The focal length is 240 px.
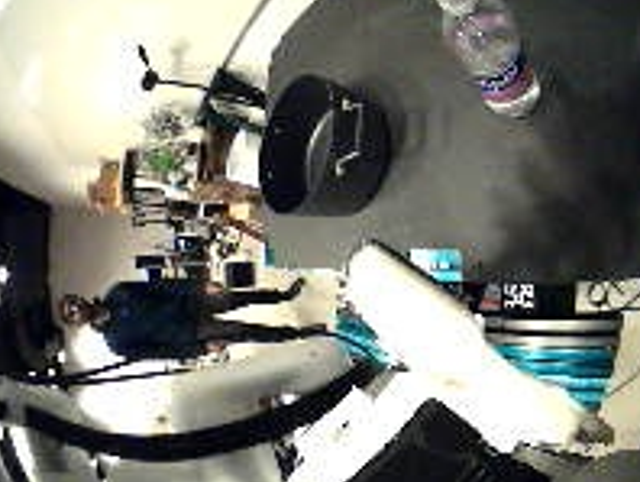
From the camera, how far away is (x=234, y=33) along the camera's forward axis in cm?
78.8

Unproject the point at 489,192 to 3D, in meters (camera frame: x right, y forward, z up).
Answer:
(0.233, 0.291, 0.061)

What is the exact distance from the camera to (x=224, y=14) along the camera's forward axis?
2.224ft

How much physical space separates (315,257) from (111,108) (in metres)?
1.72

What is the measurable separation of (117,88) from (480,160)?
1.73m

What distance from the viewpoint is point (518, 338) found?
30.6 centimetres

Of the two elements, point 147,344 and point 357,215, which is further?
point 147,344

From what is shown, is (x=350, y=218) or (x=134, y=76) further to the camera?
(x=134, y=76)

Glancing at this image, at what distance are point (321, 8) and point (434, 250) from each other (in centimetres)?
83.7

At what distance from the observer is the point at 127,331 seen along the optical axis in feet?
3.84

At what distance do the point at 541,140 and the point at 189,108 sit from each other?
1717mm

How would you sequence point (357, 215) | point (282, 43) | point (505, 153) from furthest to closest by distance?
point (282, 43)
point (357, 215)
point (505, 153)

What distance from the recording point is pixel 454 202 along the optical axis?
334 millimetres

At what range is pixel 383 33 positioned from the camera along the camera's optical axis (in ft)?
1.37

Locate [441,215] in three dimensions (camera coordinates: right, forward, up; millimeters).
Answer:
(185, 351, 37)

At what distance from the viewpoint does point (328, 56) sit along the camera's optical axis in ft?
1.86

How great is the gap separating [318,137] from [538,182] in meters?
0.49

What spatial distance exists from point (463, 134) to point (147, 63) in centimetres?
123.8

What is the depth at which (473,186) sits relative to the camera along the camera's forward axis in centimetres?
30.9

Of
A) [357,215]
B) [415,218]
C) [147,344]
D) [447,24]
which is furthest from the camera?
[147,344]

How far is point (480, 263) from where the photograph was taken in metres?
0.30

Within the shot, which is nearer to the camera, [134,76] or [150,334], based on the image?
[134,76]

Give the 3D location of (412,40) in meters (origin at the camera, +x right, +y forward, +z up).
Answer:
(0.181, 0.363, 0.384)
